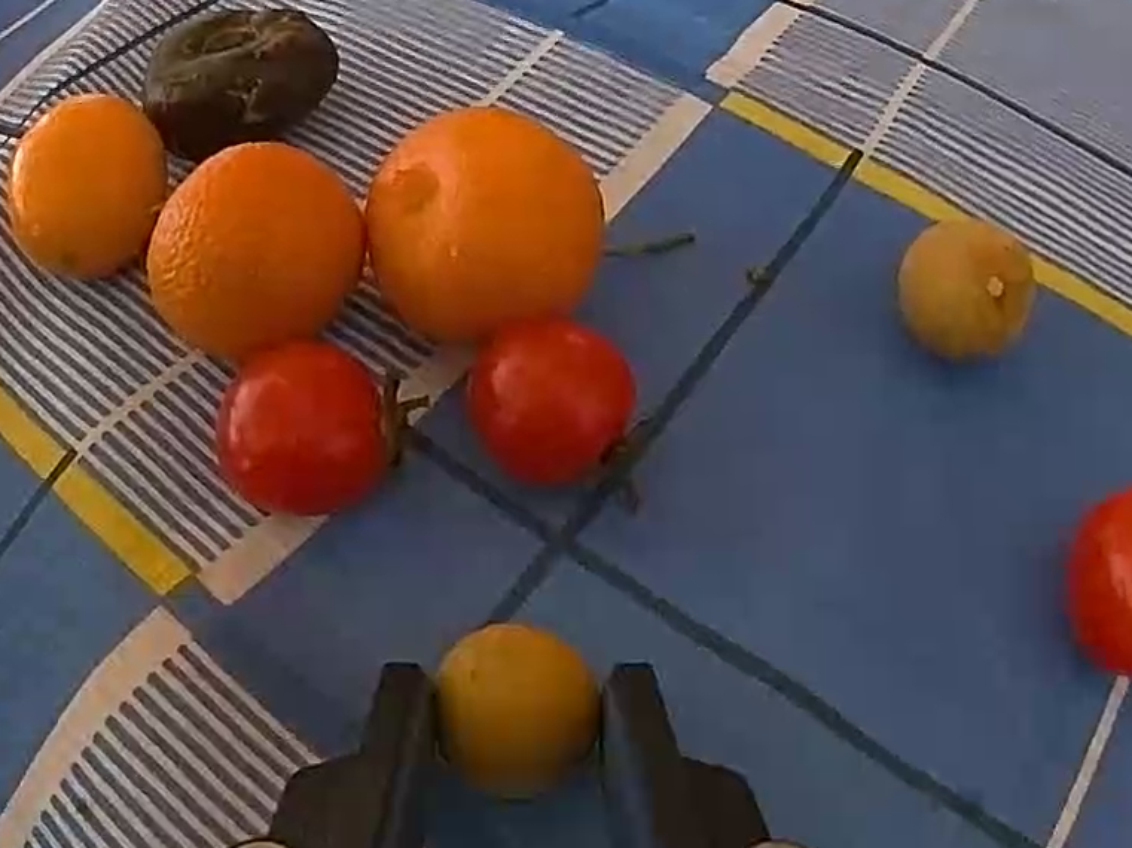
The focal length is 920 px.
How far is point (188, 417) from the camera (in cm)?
15.9
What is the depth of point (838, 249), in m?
0.17
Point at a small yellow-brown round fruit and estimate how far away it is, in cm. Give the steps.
Position in the image: (513, 694)
Edge pixels: (453, 647), (571, 765)
Apparent span = √((571 − 453)² + (765 − 647)²) = 167 px
True span ≈ 2.2 cm
Depth = focal length × true span / apparent span = 920 × 2.2 / 167 = 12.1 cm
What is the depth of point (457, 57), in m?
0.21
